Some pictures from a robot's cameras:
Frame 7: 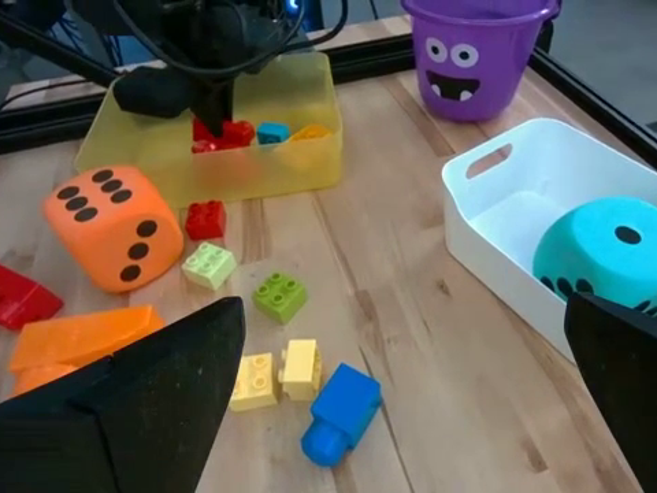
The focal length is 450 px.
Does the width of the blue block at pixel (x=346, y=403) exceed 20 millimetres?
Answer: Yep.
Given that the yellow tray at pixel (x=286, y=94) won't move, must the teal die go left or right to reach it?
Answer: Left.
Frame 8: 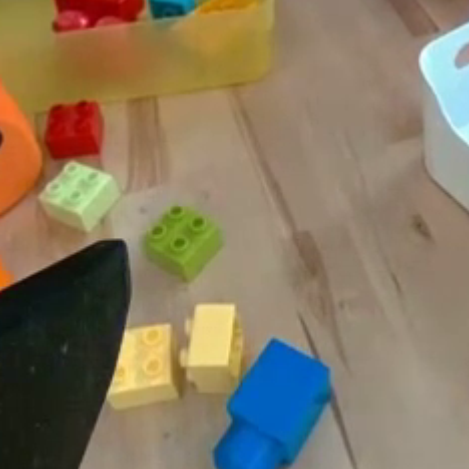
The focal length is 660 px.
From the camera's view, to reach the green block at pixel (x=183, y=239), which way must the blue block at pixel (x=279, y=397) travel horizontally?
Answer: Left.
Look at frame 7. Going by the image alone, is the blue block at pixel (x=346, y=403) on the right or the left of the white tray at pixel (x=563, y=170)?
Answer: Left.
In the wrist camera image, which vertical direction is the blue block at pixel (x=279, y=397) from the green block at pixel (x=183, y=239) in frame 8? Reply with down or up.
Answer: Down.
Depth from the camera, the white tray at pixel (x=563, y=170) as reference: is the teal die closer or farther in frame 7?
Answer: Closer.
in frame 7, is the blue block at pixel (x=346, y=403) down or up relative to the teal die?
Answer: Down.
